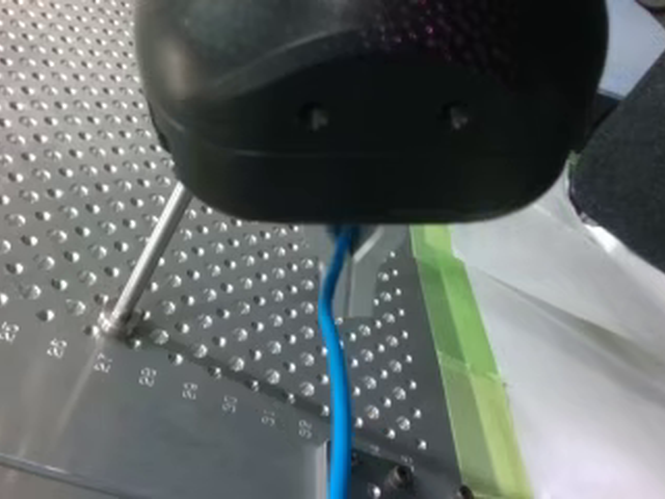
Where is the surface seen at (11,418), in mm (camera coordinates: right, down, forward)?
(-120, 63, 229)

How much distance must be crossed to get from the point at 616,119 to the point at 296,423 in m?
0.68

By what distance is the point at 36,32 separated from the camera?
424 millimetres

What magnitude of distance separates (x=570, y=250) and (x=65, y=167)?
0.54 m

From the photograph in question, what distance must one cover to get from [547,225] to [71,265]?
0.57 metres

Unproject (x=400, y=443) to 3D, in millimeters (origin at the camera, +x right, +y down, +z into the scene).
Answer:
(35, 101, 329)

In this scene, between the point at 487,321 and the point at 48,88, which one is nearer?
the point at 48,88

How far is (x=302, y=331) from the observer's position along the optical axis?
13.97 inches

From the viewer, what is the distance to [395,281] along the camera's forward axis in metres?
0.44

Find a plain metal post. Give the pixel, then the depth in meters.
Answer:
[148,258], 0.260 meters

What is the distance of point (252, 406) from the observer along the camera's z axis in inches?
11.60

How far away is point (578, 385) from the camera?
1.569 ft

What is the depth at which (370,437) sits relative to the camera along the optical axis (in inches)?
12.66

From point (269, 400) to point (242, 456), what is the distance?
3.6 centimetres

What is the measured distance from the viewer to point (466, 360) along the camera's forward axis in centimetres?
41.6

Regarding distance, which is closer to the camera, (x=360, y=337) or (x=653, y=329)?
(x=360, y=337)

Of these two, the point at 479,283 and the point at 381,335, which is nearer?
the point at 381,335

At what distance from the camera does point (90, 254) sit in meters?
0.31
